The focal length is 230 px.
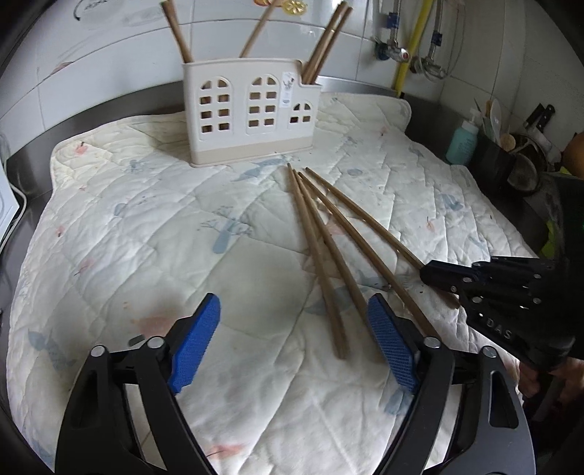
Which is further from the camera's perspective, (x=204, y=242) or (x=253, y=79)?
(x=253, y=79)

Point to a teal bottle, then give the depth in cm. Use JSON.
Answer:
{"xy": [462, 141], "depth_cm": 38.6}

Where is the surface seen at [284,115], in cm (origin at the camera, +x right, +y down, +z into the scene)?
(-1.4, -16.4, 27.5)

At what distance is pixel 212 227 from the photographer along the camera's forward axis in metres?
0.197

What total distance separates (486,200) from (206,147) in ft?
1.601

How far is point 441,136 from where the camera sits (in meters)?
0.505

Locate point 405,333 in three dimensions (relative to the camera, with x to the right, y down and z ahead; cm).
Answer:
(4.6, 4.0, 7.8)

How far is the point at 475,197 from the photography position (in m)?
0.304

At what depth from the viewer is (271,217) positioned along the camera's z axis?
0.213m

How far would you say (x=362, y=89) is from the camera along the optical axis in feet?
1.241

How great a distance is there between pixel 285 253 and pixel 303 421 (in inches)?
5.02

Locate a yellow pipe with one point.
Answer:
(411, 48)

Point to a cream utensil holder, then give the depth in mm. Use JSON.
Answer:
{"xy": [248, 110], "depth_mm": 246}

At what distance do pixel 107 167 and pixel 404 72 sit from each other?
0.632m

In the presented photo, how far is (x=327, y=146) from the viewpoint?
0.353 meters

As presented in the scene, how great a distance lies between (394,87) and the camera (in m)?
0.414

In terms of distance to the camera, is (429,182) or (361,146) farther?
(361,146)

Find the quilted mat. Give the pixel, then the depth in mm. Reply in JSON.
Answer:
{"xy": [146, 238], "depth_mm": 177}

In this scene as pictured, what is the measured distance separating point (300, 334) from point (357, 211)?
0.142m

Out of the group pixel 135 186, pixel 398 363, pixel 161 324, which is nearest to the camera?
pixel 398 363

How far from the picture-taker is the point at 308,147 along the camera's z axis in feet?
1.106
